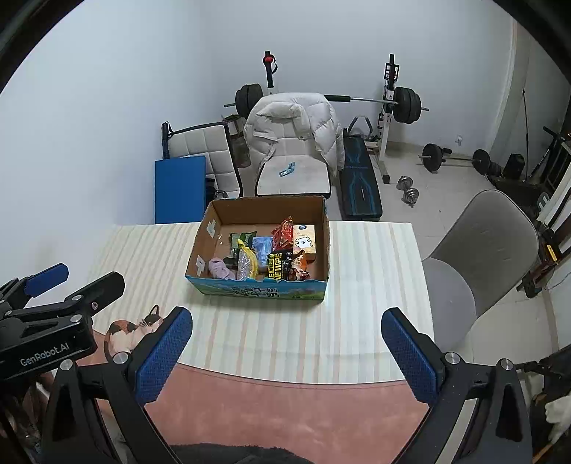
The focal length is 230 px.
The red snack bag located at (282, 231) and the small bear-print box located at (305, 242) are 0.07 meters apart.
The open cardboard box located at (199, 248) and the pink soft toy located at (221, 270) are 0.08 meters apart.
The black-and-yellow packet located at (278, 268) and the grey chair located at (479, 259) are 0.85 meters apart.
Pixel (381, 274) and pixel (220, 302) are 0.43 meters apart.
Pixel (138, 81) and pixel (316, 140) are 1.08 meters apart.
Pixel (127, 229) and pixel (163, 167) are 0.47 meters apart.
